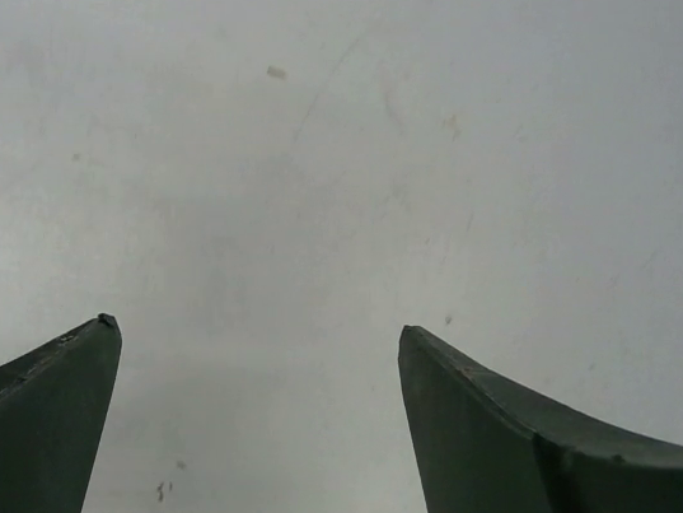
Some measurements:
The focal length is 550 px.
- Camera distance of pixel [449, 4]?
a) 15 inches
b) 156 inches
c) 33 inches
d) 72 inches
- a) 15 inches
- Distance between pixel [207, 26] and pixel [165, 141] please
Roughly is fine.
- 3 inches
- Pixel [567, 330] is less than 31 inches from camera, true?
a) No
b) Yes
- b) Yes
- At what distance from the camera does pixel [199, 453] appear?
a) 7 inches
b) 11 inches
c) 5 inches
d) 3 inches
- b) 11 inches
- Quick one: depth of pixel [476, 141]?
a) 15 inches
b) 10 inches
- a) 15 inches
